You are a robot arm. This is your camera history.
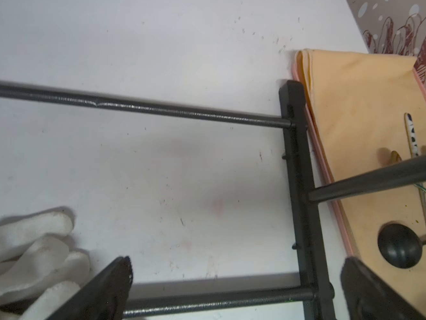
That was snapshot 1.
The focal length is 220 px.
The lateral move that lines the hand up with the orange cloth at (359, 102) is 198 millimetres to the right.
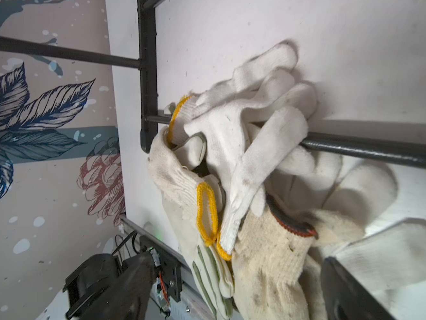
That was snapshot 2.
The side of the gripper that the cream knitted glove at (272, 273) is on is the right.
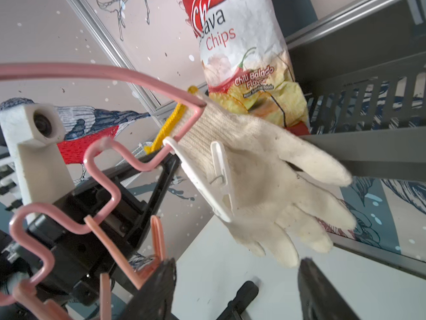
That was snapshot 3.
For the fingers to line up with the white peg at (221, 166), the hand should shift 11 millimetres to the left.
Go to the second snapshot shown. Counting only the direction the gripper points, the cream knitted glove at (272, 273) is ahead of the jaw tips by 47 millimetres.
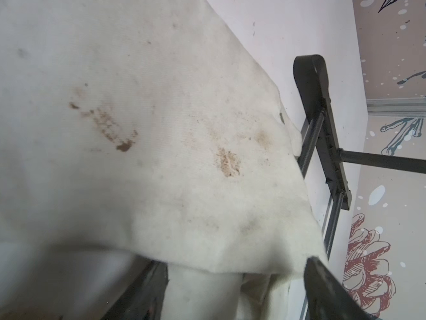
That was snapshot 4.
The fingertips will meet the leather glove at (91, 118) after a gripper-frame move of 57 millimetres to the left, 58 millimetres up and 17 millimetres forward.
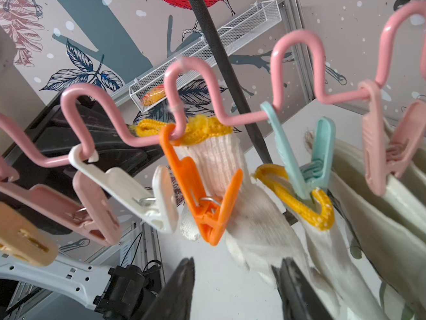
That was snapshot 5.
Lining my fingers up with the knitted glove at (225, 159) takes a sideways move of 6 millimetres to the left.
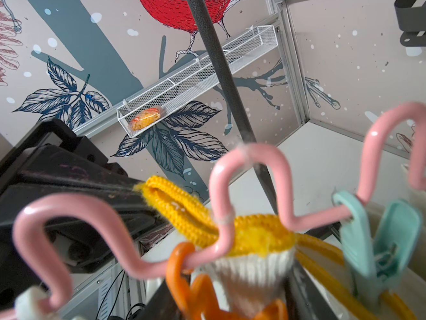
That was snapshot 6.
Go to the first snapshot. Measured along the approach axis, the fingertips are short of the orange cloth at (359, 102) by 278 millimetres.
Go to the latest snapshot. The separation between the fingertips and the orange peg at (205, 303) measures 23 millimetres.
